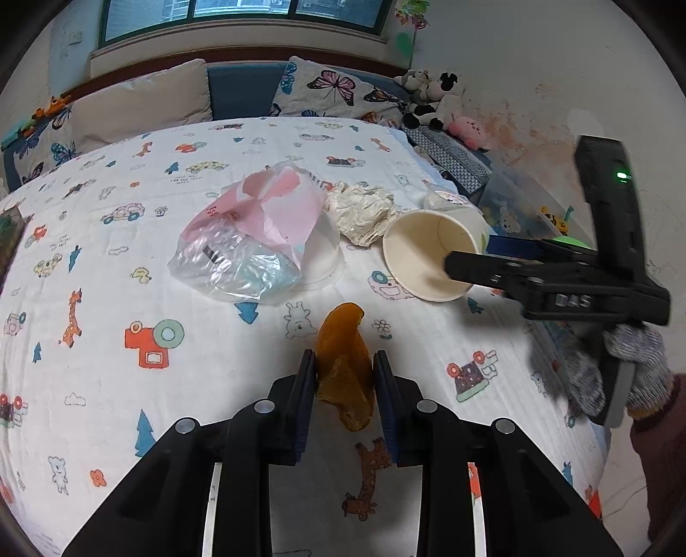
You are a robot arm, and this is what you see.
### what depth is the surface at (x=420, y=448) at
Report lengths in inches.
2.5 in

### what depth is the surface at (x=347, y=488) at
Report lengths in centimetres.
11.1 cm

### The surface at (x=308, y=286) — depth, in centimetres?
18.3 cm

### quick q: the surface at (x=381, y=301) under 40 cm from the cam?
yes

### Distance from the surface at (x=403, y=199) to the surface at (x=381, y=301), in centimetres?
15.5 cm

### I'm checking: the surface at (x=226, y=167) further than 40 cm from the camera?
no

